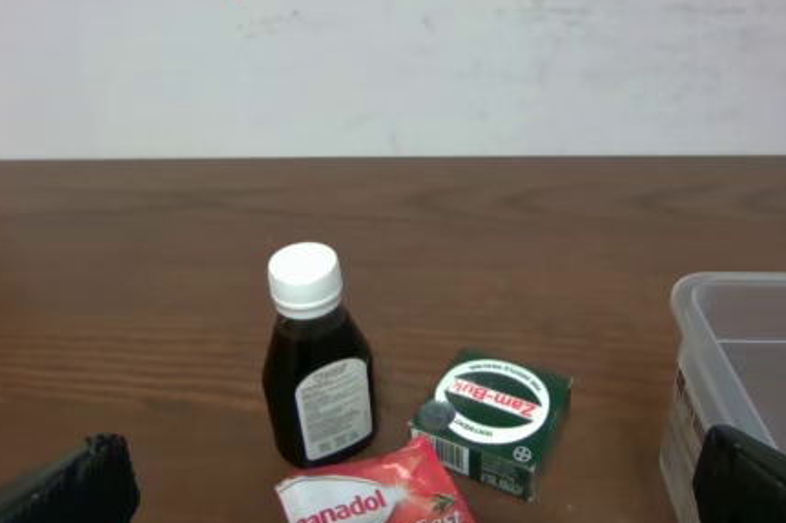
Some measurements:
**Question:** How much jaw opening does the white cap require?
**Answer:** 2.9 cm

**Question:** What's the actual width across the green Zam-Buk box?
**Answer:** 6.1 cm

